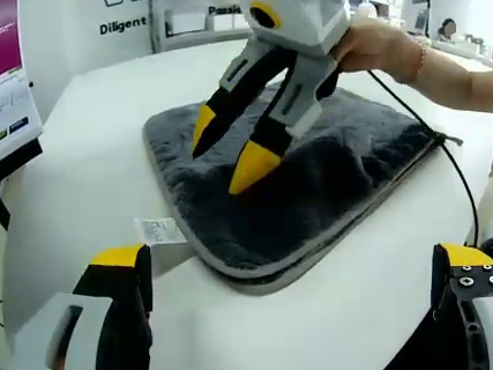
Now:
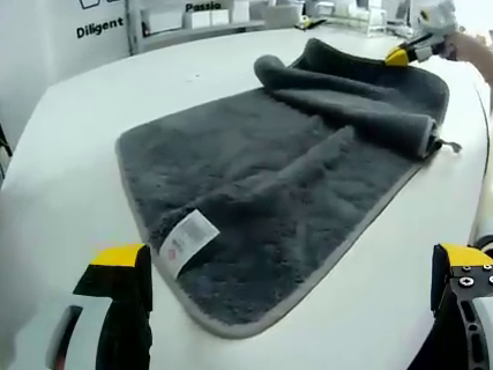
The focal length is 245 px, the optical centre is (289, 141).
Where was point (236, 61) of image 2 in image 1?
hidden
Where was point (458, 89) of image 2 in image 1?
hidden
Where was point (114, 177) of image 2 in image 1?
[146, 156]
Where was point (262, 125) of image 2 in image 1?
hidden
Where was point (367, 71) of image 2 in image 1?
moved
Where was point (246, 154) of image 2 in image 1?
hidden
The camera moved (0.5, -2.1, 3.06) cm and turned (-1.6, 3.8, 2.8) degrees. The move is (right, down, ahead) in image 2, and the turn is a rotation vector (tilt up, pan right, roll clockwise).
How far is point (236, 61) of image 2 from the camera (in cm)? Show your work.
Same point in image 1: hidden, so can't triangulate
Estimated depth: about 67.1 cm
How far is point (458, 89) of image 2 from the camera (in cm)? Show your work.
Same point in image 1: hidden, so can't triangulate
Estimated depth: about 57.4 cm
